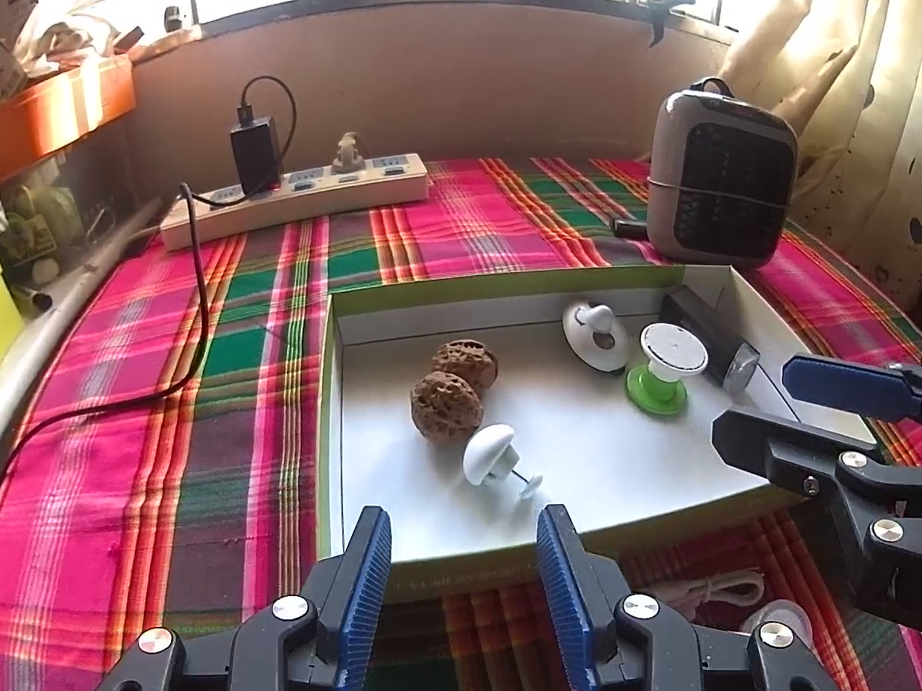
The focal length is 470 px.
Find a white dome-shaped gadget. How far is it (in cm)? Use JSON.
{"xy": [598, 338], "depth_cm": 21.8}
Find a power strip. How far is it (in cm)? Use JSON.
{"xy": [388, 181], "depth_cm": 36.8}
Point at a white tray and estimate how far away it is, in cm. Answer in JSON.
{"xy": [640, 481], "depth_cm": 18.4}
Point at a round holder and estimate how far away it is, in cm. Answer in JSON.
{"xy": [673, 352], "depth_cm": 19.3}
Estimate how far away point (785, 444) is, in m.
0.104
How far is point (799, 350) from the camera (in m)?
0.198
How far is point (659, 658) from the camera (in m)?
0.063
